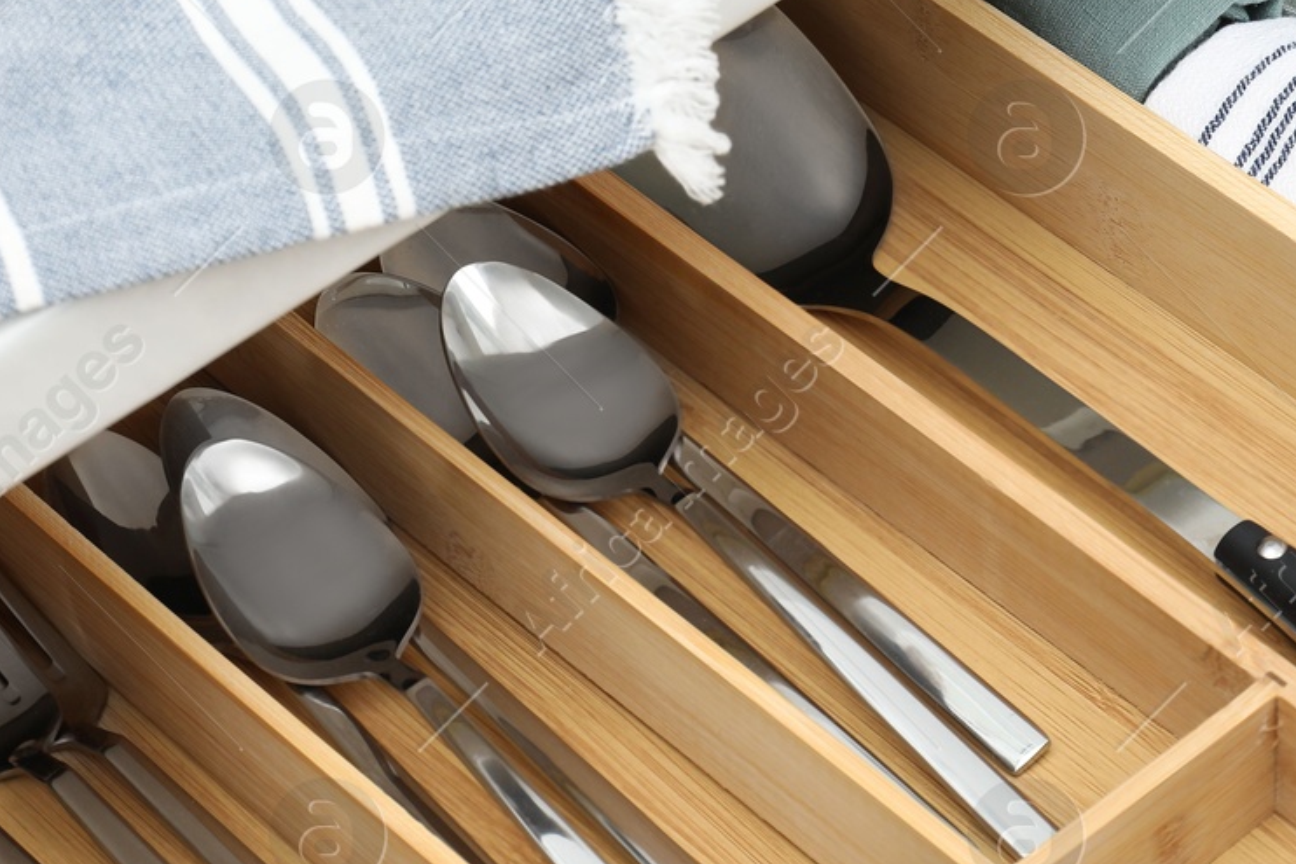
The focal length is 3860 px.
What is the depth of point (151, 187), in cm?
66.9
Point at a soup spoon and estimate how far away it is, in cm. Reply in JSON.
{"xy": [365, 627], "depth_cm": 81.7}
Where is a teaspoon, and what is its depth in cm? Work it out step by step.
Pixel: (643, 449)
Edges: (453, 281), (1045, 840)
Size in pixels = √((1045 - 453)² + (840 - 281)²) = 814 px
Actual size ≈ 17.5 cm
Distance from the camera = focal length × actual size / size in pixels = 3860 × 17.5 / 814 = 83.0 cm
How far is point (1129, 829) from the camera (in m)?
0.747
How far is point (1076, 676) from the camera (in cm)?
81.0
